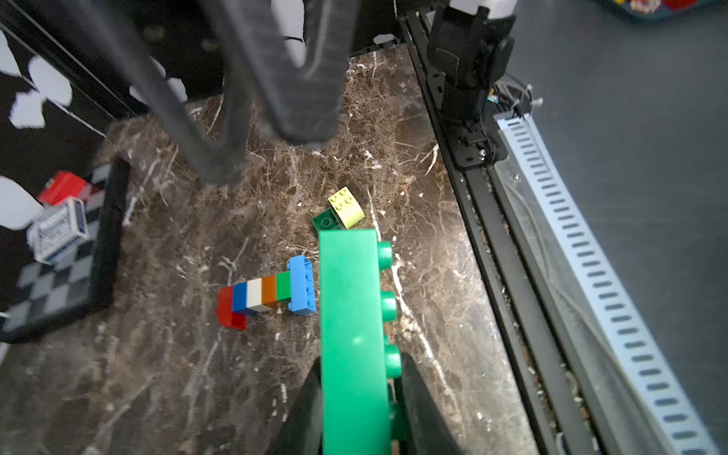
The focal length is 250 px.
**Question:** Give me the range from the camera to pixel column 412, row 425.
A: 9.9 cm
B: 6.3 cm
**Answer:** B

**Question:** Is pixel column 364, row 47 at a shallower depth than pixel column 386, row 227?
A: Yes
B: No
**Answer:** B

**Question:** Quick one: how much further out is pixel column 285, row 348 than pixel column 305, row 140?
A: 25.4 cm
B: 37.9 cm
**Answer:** A

